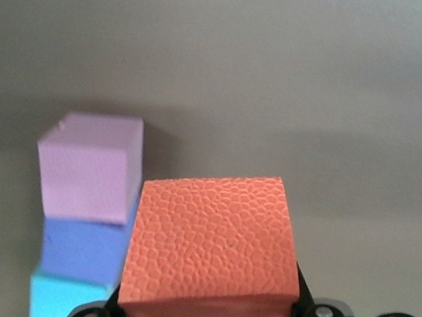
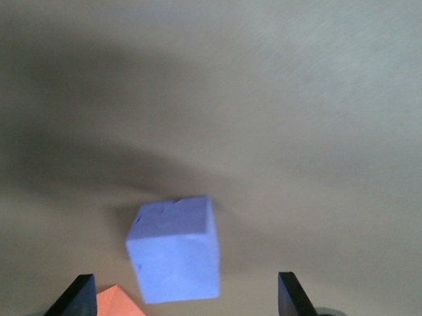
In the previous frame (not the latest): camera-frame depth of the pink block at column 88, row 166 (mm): 266
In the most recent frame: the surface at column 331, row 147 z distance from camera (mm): 254
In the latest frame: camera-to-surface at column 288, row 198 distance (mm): 269
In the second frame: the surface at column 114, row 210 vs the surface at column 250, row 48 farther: surface at column 114, row 210
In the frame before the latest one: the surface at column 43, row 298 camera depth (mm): 324
